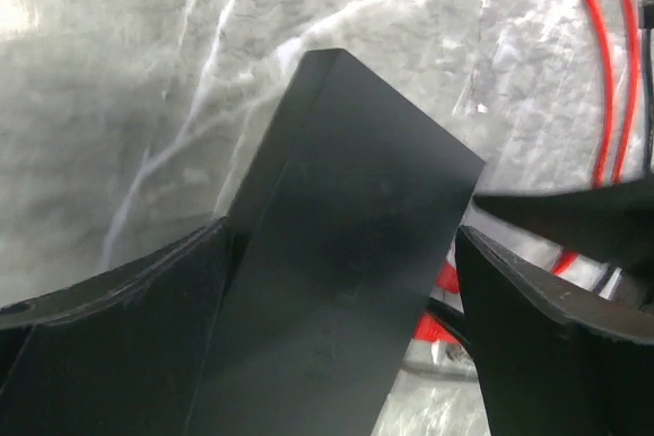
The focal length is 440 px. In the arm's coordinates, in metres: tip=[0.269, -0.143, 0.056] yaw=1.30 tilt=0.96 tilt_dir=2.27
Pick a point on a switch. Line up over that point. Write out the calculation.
Switch: pixel (339, 245)
Spot straight below the gripper: (321, 225)
Error right in the picture ≈ 0.008 m
Error up in the picture ≈ -0.009 m
Picture right, in the arm's axes = (cos(yaw), sin(yaw)) = (cos(1.30), sin(1.30)) = (0.267, 0.964)
Picture up, in the arm's axes = (-sin(yaw), cos(yaw)) = (-0.964, 0.267)
Move = error right * picture right + error up * picture up = 0.008 * (0.267, 0.964) + (-0.009) * (-0.964, 0.267) = (0.011, 0.005) m
Goal = tip + move = (0.269, -0.143) + (0.011, 0.005) = (0.280, -0.138) m
Length of the move = sqrt(0.011^2 + 0.005^2) = 0.012 m
Lined up to begin with (within 0.02 m)? 0.012 < 0.02, so yes
